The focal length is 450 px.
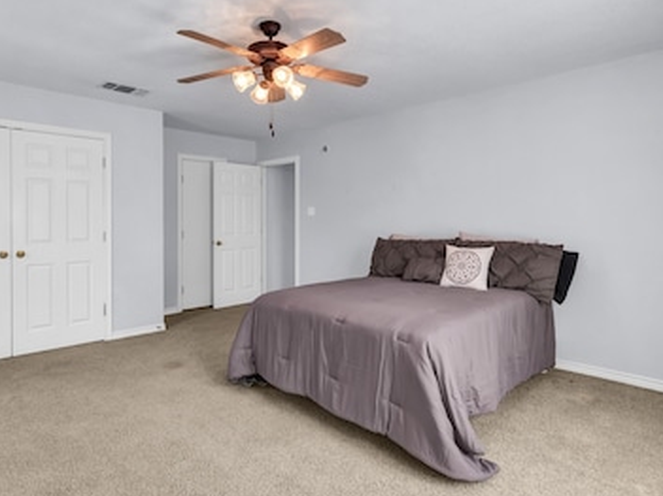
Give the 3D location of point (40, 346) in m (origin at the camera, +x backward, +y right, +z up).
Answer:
(-3.95, -2.60, -0.86)

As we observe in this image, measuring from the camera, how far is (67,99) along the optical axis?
155 inches

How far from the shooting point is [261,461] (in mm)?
2230

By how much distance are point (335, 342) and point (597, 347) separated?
213 centimetres

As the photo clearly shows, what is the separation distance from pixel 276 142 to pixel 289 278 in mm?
1911

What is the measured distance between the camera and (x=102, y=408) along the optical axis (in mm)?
2801

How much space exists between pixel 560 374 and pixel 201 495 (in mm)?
2756

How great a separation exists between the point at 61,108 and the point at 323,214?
2.91 metres

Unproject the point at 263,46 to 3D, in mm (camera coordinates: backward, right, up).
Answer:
(-2382, -375, 1101)

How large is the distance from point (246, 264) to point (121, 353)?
251 cm

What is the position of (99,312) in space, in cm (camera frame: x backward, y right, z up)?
(-429, -225, -61)

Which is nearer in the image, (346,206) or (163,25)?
(163,25)

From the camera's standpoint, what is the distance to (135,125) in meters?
4.37

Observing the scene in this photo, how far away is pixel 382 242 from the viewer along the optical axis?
4.39 meters

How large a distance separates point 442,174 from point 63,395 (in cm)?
357

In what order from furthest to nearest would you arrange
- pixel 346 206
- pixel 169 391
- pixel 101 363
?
pixel 346 206
pixel 101 363
pixel 169 391

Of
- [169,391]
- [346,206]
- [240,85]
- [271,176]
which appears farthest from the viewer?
[271,176]

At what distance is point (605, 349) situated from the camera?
3.43m

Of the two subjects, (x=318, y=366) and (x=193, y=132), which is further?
(x=193, y=132)

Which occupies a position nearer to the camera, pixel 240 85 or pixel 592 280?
pixel 240 85

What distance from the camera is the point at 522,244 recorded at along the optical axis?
3550mm

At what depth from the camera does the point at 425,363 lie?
87.3 inches

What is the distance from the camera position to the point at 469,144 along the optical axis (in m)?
4.11
